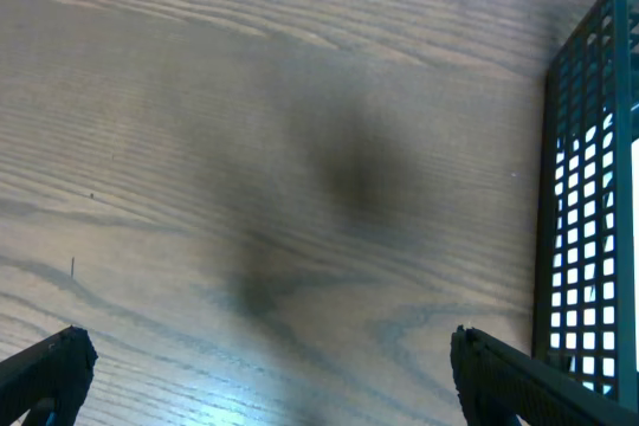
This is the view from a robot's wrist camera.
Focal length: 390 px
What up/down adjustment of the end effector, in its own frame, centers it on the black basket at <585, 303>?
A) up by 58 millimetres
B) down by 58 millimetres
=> B)
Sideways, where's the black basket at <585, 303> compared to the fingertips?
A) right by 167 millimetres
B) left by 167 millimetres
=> A)
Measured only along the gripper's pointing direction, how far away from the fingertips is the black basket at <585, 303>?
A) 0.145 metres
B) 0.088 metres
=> B)
